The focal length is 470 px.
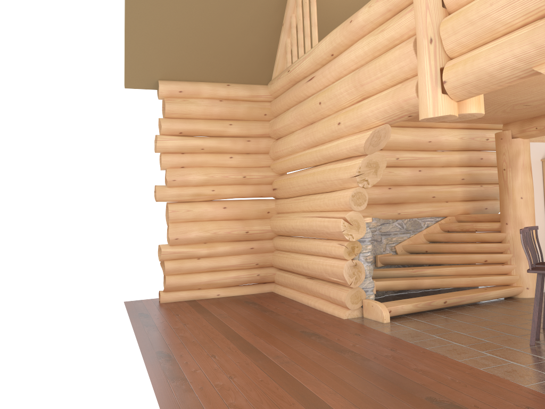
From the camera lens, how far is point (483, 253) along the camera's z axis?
8578 millimetres

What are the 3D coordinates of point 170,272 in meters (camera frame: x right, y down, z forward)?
(-2.01, 1.34, 9.29)

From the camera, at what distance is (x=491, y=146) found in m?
9.75

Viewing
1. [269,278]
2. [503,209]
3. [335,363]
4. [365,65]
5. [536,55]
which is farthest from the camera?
[269,278]

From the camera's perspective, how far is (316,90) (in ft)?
26.6

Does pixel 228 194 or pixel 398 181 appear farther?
pixel 228 194

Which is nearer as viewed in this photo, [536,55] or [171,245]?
[536,55]

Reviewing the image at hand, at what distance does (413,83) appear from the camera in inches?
215

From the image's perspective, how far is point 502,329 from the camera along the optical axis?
20.1 feet

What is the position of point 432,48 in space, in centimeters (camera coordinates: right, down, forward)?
(172, -168, 507)

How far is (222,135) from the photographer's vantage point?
9.73 m

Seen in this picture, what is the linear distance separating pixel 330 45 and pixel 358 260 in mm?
3378

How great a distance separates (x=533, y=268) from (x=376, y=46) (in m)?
3.38

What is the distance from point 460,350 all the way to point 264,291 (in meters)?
5.14

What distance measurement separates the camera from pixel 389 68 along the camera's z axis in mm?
5910

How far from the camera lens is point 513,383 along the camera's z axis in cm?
428

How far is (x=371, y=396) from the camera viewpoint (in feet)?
13.5

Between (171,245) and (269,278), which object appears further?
(269,278)

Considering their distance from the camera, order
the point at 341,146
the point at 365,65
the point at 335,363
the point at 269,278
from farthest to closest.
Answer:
the point at 269,278, the point at 341,146, the point at 365,65, the point at 335,363

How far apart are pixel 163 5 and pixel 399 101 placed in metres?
5.05

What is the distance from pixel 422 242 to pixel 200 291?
14.8 feet

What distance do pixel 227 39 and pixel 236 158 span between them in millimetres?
2350

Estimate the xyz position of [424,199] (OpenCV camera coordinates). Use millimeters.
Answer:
(2947, -88, 9154)
